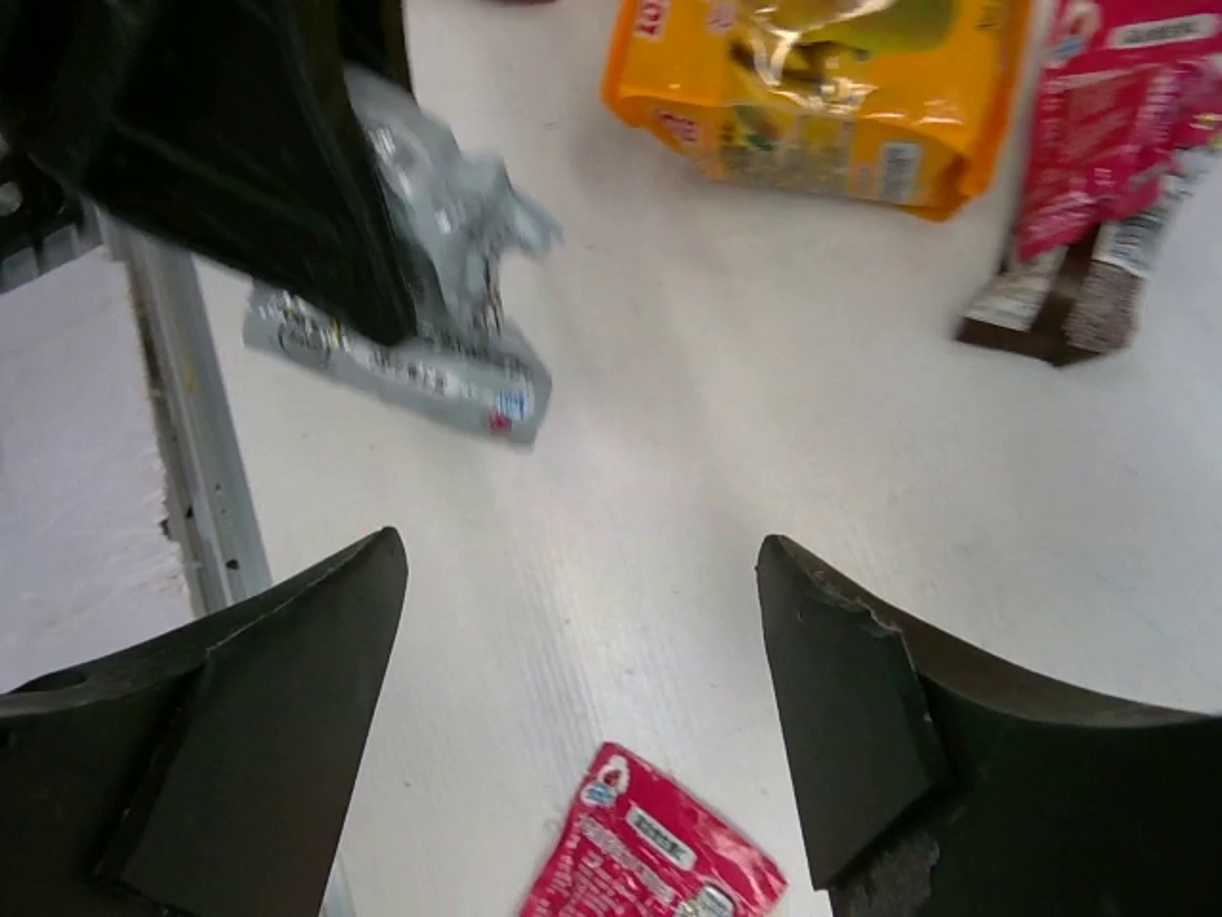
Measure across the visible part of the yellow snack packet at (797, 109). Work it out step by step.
True span ≈ 14.3 cm
Opposite edges: (611, 109), (1009, 109)
Span in the image = 1009 - 611 = 398 px
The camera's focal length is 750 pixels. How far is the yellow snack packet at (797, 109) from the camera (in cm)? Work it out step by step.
Depth = focal length * true span / span in the image = 750 * 14.3 / 398 = 26.9 cm
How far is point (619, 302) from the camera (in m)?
0.339
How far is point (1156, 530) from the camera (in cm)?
28.0
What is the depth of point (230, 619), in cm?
9.7
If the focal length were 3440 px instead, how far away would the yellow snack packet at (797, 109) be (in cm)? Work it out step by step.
Depth = focal length * true span / span in the image = 3440 * 14.3 / 398 = 123.6 cm
